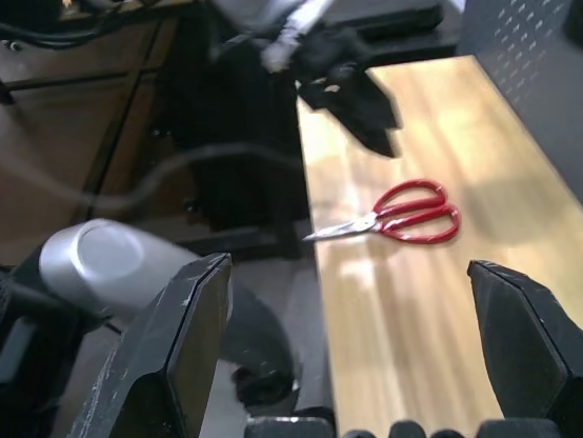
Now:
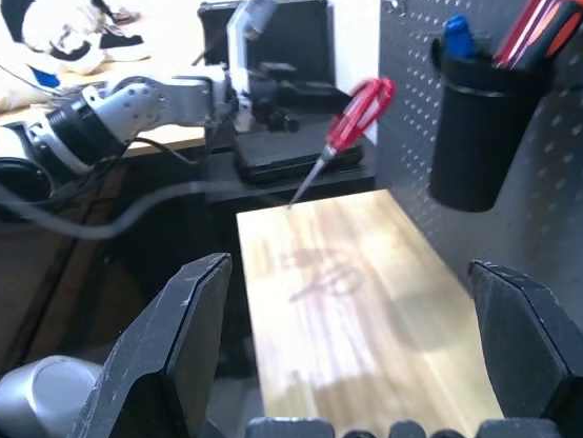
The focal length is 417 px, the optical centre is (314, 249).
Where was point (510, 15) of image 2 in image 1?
out of view
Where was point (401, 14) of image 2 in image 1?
out of view
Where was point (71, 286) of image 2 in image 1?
[124, 160]
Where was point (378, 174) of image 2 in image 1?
[461, 40]
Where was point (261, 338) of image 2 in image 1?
[318, 217]
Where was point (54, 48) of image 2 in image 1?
out of view
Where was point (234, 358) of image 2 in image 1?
[283, 240]
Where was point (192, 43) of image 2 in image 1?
out of view
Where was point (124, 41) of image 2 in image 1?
out of view
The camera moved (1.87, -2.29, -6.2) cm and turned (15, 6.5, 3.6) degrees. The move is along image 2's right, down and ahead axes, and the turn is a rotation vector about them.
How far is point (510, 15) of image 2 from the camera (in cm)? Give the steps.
Same point in image 1: out of view, so can't triangulate
Depth: about 38.4 cm
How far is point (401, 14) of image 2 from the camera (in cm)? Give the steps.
Same point in image 1: out of view, so can't triangulate
Depth: about 60.3 cm
